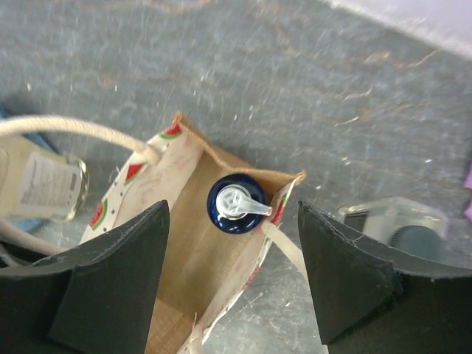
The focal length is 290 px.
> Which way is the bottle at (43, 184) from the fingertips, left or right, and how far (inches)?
8.4 in to the left
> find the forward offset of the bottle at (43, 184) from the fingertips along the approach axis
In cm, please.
approx. 11.5 cm
